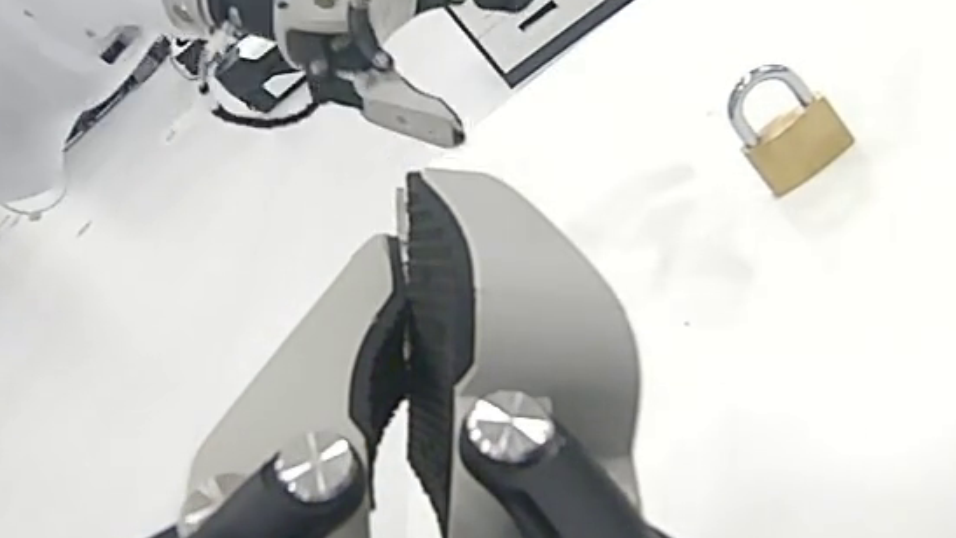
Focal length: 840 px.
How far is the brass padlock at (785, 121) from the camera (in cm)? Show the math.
True span ≈ 4.2 cm
Opposite edges: (744, 151), (821, 96)
Apparent span = √((821 - 744)² + (151 - 96)²) = 95 px
Distance = focal length × true span / apparent span = 840 × 4.2 / 95 = 37.1 cm
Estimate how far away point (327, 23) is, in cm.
38.3
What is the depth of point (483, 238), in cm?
10.5
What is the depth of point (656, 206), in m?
0.47
